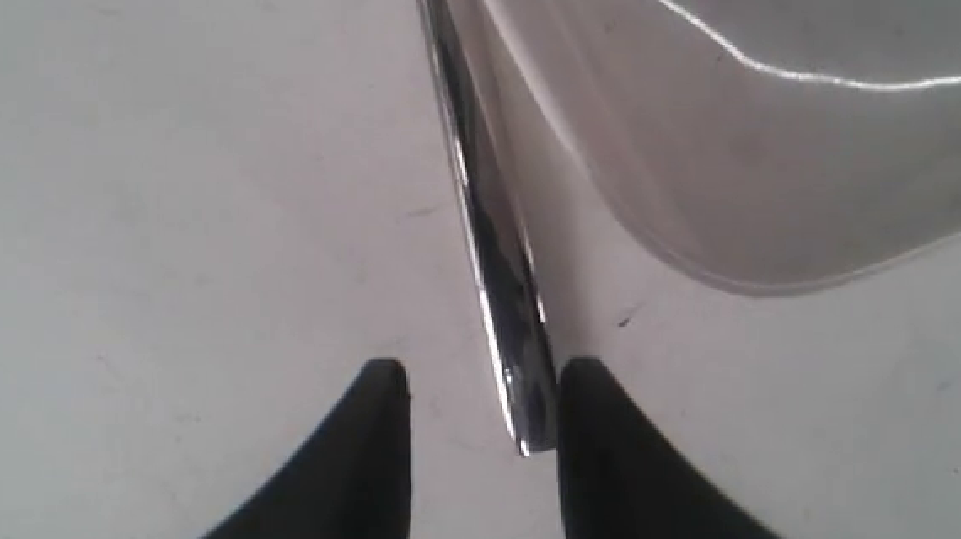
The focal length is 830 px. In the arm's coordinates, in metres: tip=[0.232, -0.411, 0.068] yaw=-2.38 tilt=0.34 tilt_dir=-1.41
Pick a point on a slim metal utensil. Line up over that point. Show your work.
Slim metal utensil: at (484, 219)
Where the gripper would land: (448, 361)
Error right in the image: about 0.006 m
Error up in the image: about 0.026 m
Image right, in the arm's axes = (cos(yaw), sin(yaw)) = (cos(-2.38), sin(-2.38)) = (-0.724, -0.690)
Image up, in the arm's axes = (-sin(yaw), cos(yaw)) = (0.690, -0.724)
Move = error right * image right + error up * image up = 0.006 * (-0.724, -0.690) + 0.026 * (0.690, -0.724) = (0.014, -0.023) m
New position = tip + move = (0.232, -0.411) + (0.014, -0.023) = (0.246, -0.434) m
Distance to move = sqrt(0.014^2 + (-0.023)^2) = 0.027 m
Lined up to begin with (within 0.02 m)? 0.027 >= 0.02, so no
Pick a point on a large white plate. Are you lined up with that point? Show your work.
Large white plate: at (746, 53)
Where the gripper would land: (448, 361)
Error right in the image: about 0.053 m
Error up in the image: about 0.056 m
Image right, in the arm's axes = (cos(yaw), sin(yaw)) = (cos(-2.38), sin(-2.38)) = (-0.724, -0.690)
Image up, in the arm's axes = (-sin(yaw), cos(yaw)) = (0.690, -0.724)
Move = error right * image right + error up * image up = 0.053 * (-0.724, -0.690) + 0.056 * (0.690, -0.724) = (0.000, -0.077) m
New position = tip + move = (0.232, -0.411) + (0.000, -0.077) = (0.232, -0.488) m
Distance to move = sqrt(0.000^2 + (-0.077)^2) = 0.077 m
Lined up (within 0.02 m)? 0.077 >= 0.02, so no
